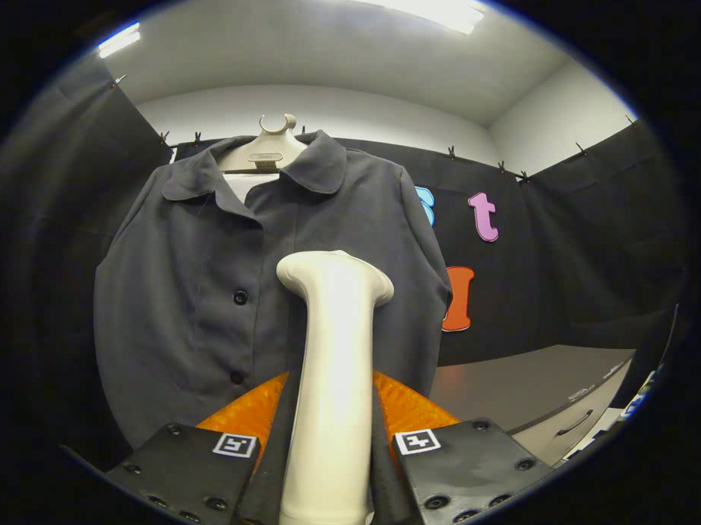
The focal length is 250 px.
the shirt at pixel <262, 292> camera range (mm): 254
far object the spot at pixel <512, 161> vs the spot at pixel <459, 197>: spot at pixel <512, 161>
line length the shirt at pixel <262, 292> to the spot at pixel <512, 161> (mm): 2822
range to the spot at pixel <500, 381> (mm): 360
